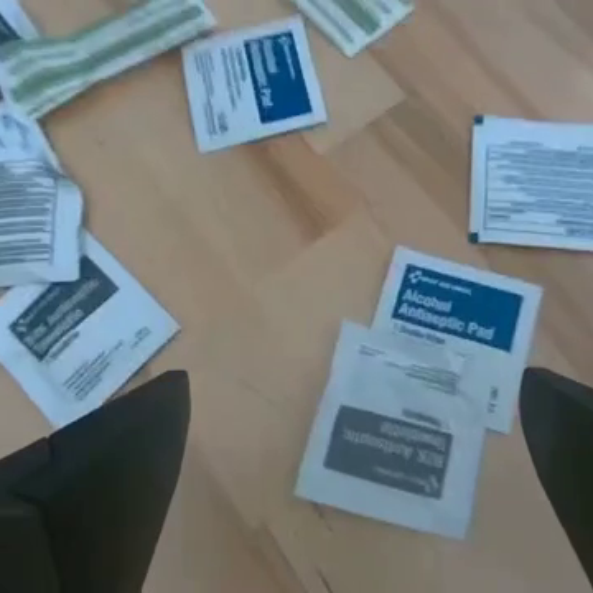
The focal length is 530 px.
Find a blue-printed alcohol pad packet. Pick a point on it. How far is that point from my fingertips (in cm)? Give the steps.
Where the fingertips would meet: pixel (360, 390), depth ≈ 10.9 cm
Blue-printed alcohol pad packet: pixel (453, 305), depth ≈ 17.6 cm
Forward = object depth − fingertip depth = 17.6 − 10.9 = 6.7 cm
Right of the fingertips ≈ 3.7 cm
Down from the fingertips ≈ -1.6 cm
Straight-line distance = √(forward² + right² + down²) = √(6.7² + 3.7² + (-1.6)²) = 7.8 cm
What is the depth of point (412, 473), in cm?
16.3
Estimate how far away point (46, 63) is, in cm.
21.4
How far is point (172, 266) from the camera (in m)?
0.19
